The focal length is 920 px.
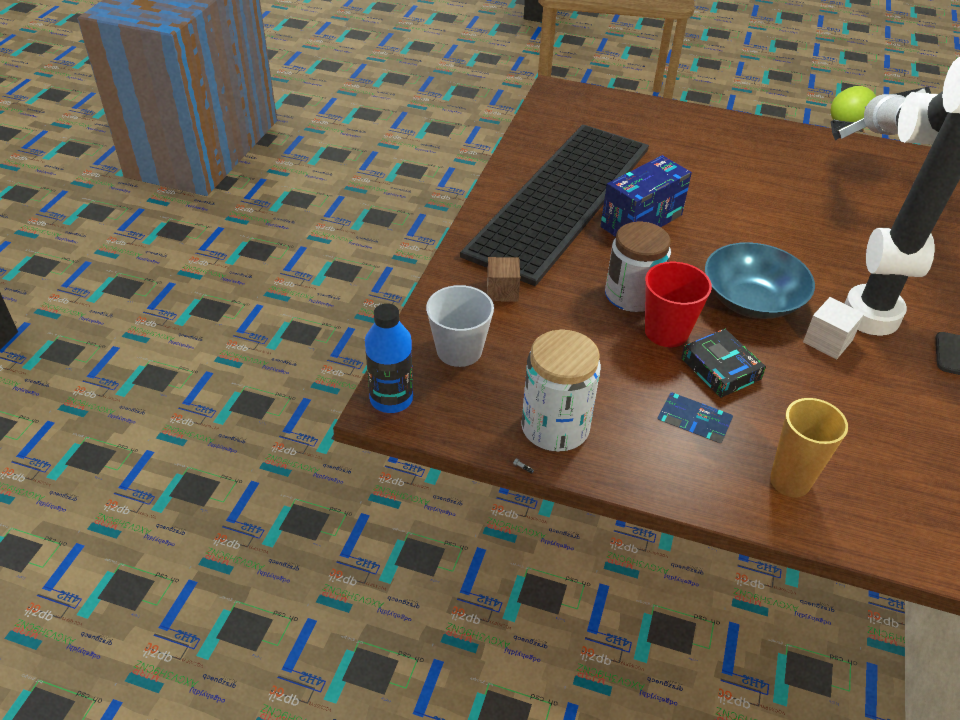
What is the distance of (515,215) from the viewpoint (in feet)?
4.79

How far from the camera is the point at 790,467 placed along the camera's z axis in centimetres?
106.5

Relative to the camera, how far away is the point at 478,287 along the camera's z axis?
1.36 metres

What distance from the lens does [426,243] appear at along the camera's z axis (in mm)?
2526

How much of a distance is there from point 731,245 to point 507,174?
40.9 centimetres

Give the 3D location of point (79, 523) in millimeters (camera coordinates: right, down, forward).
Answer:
(-809, 330, 1855)

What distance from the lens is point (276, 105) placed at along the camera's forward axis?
118.78 inches

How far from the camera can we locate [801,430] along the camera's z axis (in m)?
1.09

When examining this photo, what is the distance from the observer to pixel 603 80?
125.77 inches

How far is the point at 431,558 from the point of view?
5.972ft

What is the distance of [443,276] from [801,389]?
53.2 centimetres

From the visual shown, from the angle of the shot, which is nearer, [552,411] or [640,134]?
[552,411]

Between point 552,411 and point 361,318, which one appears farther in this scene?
point 361,318

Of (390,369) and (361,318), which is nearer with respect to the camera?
(390,369)

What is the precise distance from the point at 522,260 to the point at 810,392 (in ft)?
1.48

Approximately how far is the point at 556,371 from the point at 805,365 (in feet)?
1.37

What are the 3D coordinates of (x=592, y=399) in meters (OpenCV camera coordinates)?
(0.134, 0.047, 1.095)
